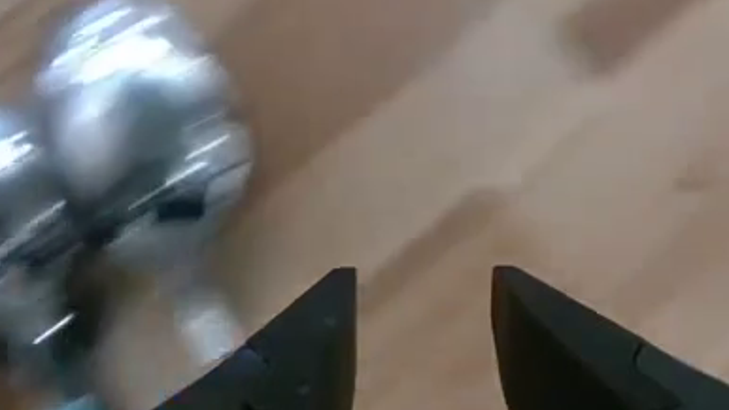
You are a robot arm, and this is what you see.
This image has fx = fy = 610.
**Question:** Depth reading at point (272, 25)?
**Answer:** about 0.146 metres

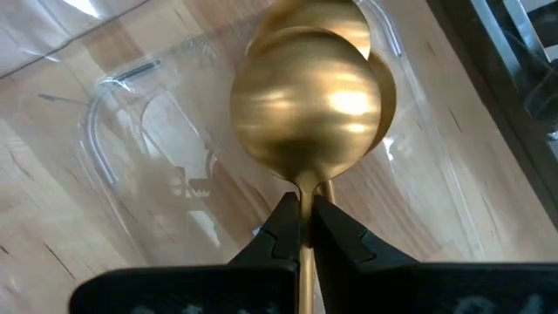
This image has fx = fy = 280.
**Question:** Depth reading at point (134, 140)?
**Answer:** about 0.119 metres

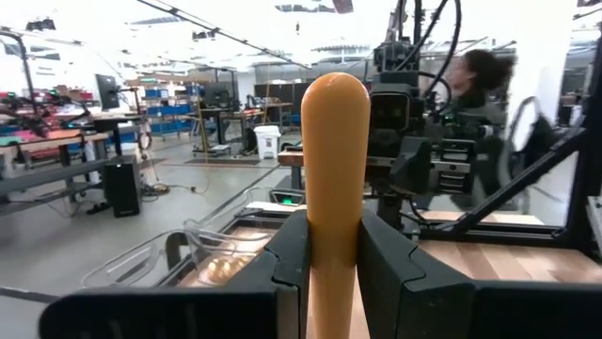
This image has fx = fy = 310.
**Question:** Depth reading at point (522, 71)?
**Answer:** about 4.382 metres

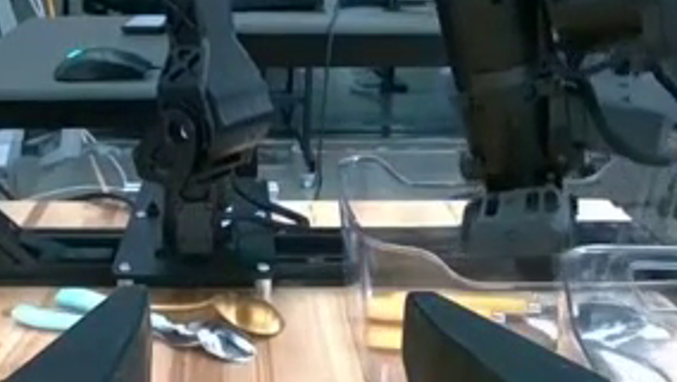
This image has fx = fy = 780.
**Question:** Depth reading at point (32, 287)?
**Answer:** about 0.585 metres

